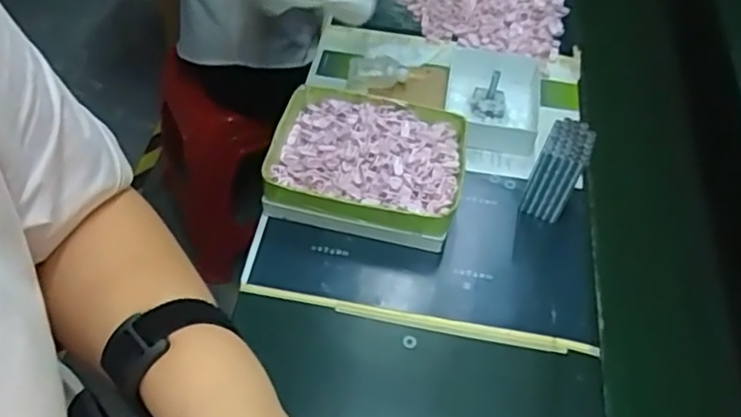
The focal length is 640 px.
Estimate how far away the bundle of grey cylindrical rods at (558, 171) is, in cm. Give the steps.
Opposite edges: (582, 121), (538, 219)
True size: about 13.1 cm
Size in pixels = sqrt((582 - 538)^2 + (219 - 121)^2) = 107 px
Depth = focal length * true size / size in pixels = 640 * 13.1 / 107 = 78.4 cm
